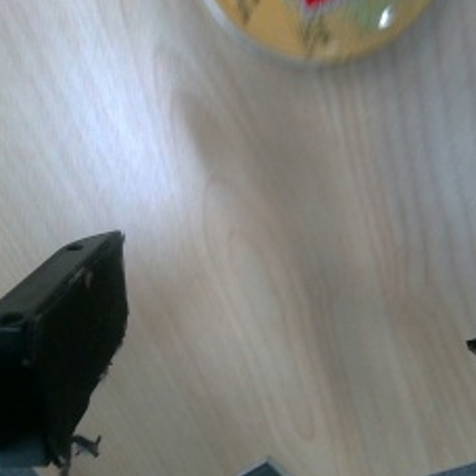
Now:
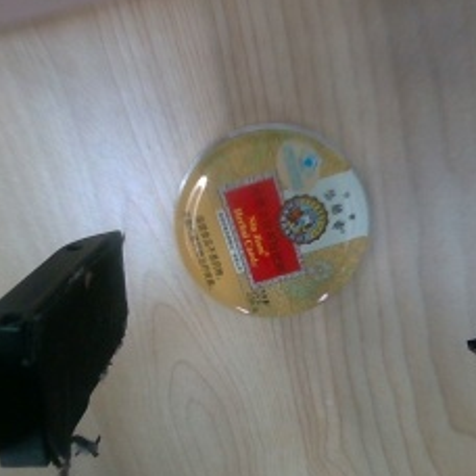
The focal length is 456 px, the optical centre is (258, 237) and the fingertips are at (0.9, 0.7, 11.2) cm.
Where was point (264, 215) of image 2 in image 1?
out of view
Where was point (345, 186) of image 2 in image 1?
out of view
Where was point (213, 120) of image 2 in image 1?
out of view
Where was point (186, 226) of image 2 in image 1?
out of view
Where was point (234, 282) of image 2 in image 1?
[279, 13]
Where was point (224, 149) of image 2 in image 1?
out of view
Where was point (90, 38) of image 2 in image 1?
out of view
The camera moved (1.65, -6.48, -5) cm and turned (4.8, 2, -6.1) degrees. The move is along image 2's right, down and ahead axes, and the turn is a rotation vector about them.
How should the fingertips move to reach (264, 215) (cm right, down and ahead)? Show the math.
Same point in image 1: out of view, so can't triangulate
Depth ≈ 16.3 cm
Right of the camera = (x − centre x) × depth ÷ focal length = (264 − 258) × 16.3 ÷ 456 = 0.2 cm
Down from the camera = (y − centre y) × depth ÷ focal length = (215 − 237) × 16.3 ÷ 456 = -0.8 cm
Offset = (right, down, depth) − fingertips = (0.2, -0.8, 16.3) − (0.9, 0.7, 11.2) = (-0.7, -1.5, 5.1) cm
If I closed now, would that point be between the fingertips? no
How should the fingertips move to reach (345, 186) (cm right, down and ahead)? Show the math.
Same point in image 1: out of view, so can't triangulate
Depth ≈ 16.1 cm
Right of the camera = (x − centre x) × depth ÷ focal length = (345 − 258) × 16.1 ÷ 456 = 3.1 cm
Down from the camera = (y − centre y) × depth ÷ focal length = (186 − 237) × 16.1 ÷ 456 = -1.8 cm
Offset = (right, down, depth) − fingertips = (3.1, -1.8, 16.1) − (0.9, 0.7, 11.2) = (2.2, -2.5, 4.9) cm
If I closed now, would that point be between the fingertips? no
